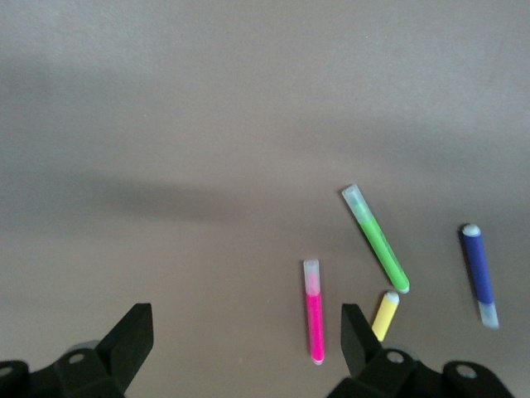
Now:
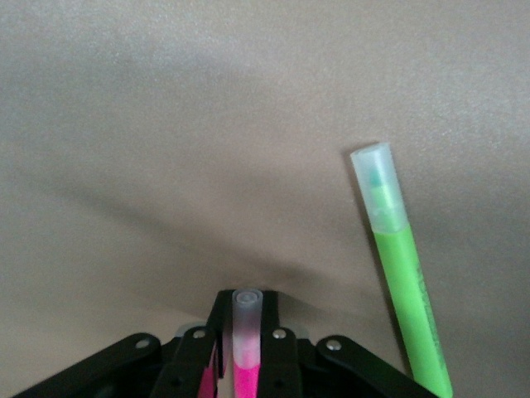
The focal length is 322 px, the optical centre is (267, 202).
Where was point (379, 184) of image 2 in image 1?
[356, 203]
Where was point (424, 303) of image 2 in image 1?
[387, 247]
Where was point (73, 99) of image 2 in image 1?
[212, 196]
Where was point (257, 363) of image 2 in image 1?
[318, 292]
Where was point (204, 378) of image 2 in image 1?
on the gripper
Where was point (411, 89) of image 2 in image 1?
[361, 160]
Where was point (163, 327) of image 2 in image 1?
[269, 288]
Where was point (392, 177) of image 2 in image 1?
[361, 198]
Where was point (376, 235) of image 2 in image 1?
[359, 223]
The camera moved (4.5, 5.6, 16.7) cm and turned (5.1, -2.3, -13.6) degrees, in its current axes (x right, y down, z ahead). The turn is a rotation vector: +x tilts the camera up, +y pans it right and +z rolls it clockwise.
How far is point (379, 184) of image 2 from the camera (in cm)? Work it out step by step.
Match in image 1: (356, 203)
Lens distortion: small
With the camera's turn undone = (356, 203) rotated by (-5.1, 2.3, 13.6) degrees = (364, 255)
Disparity in y = 255 − 184 = 71 px
Pixels from centre = 255 − 202 = 53 px
Depth = (focal length × move down − pixels from centre × move ahead) / disparity = (322 × 5.6 − 53 × 16.7) / 71 = (1803.2 − 885.1) / 71 = 918.1 / 71 = 12.9 cm
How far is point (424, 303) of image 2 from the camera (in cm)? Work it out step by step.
Match in image 1: (387, 247)
Lens distortion: small
With the camera's turn undone = (387, 247) rotated by (-5.1, 2.3, 13.6) degrees = (386, 307)
Disparity in x = 386 − 424 = -38 px
Pixels from centre = 386 − 267 = 119 px
Depth = (focal length × move right − pixels from centre × move ahead) / disparity = (322 × 4.5 − 119 × 16.7) / (-38) = (1449 − 1987.3) / (-38) = -538.3 / (-38) = 14.2 cm
